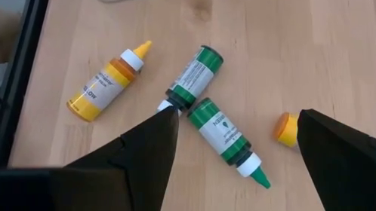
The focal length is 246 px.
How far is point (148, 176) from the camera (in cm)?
7.2
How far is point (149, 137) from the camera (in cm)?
7.4
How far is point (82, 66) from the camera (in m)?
0.321
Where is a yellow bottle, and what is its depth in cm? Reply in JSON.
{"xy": [109, 84], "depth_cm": 28.3}
